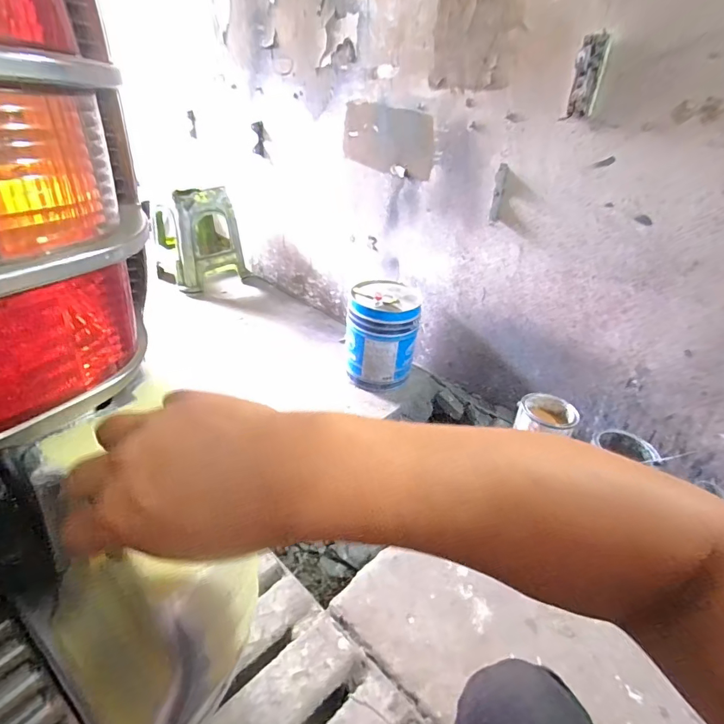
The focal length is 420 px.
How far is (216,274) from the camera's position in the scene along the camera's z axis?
7.542ft

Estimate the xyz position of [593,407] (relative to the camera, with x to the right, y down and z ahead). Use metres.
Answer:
(0.768, 0.151, 1.408)

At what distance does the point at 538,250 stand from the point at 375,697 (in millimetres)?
1247

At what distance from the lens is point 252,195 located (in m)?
2.350

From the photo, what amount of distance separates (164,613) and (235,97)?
2.495 metres

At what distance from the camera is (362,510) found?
17.6 centimetres

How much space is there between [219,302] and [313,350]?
0.780m

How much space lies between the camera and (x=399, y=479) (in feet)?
0.597

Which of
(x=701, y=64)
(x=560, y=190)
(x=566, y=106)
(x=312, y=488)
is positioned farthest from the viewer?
(x=560, y=190)

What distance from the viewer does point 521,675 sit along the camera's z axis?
0.489 m

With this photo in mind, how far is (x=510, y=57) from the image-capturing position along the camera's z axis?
1.187 metres

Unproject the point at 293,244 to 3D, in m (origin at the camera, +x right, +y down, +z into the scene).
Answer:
(-0.371, -0.634, 2.284)

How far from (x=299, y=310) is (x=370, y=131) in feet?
3.333

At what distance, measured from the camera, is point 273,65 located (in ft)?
6.221

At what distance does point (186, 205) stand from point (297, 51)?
854mm

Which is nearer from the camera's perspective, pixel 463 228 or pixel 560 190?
pixel 560 190

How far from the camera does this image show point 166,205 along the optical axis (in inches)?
93.17

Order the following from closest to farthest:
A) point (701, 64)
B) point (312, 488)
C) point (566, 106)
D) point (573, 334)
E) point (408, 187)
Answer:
1. point (312, 488)
2. point (701, 64)
3. point (566, 106)
4. point (573, 334)
5. point (408, 187)

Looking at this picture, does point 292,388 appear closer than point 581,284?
No

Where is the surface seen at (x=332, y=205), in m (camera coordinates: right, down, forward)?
(-0.134, -0.725, 1.958)

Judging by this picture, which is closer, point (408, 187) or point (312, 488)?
point (312, 488)

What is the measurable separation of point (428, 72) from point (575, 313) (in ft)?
3.035

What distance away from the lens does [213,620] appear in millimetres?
275
